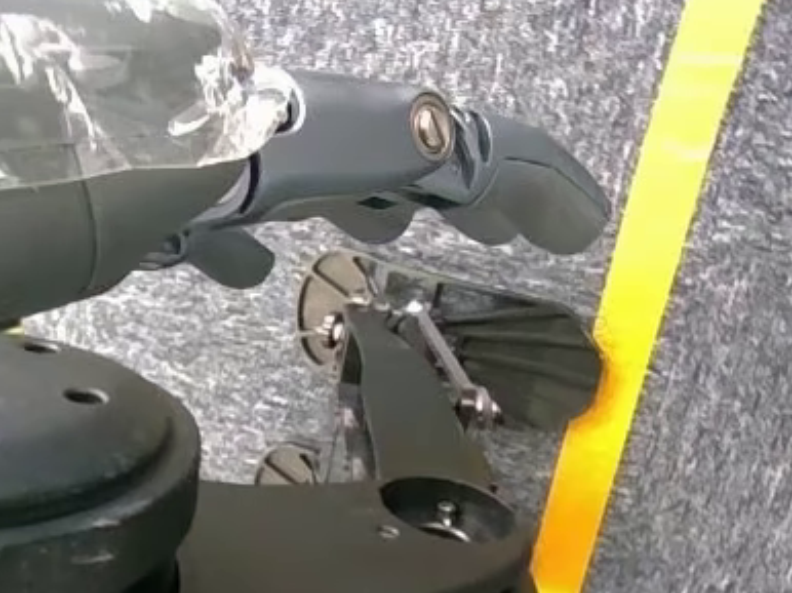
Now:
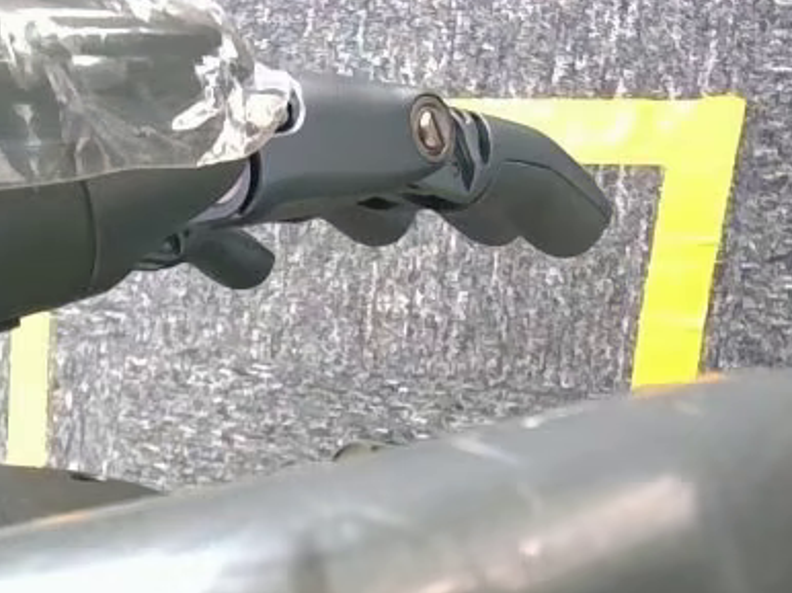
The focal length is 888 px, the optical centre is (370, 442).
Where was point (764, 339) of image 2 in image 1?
[768, 180]
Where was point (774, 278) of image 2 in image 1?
[790, 113]
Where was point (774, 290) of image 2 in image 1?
[788, 127]
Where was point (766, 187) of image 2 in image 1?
out of view
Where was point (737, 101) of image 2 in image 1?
out of view
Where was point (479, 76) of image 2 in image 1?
out of view
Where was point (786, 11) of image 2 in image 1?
out of view
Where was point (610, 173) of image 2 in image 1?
out of view
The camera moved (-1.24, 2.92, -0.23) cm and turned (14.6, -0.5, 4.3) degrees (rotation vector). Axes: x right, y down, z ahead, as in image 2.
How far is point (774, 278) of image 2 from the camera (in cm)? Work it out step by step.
Same point in image 1: (790, 113)
Lens distortion: small
With the camera's turn undone = (790, 113) rotated by (-14.6, 0.5, -4.3) degrees = (757, 324)
Parallax in y = 324 - 278 = 46 px
Pixels from centre = 324 - 442 = -118 px
Depth = (focal length × move down - pixels from centre × move ahead) / parallax = (888 × 2.92 - (-118) × (-0.23)) / 46 = (2592.96 - 27.14) / 46 = 2565.82 / 46 = 55.8 cm
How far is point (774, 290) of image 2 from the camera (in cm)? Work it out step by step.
Same point in image 1: (788, 127)
Lens distortion: small
With the camera's turn undone = (788, 127) rotated by (-14.6, 0.5, -4.3) degrees = (758, 336)
Parallax in y = 336 - 290 = 46 px
Pixels from centre = 336 - 442 = -106 px
Depth = (focal length × move down - pixels from centre × move ahead) / parallax = (888 × 2.92 - (-106) × (-0.23)) / 46 = (2592.96 - 24.38) / 46 = 2568.58 / 46 = 55.8 cm
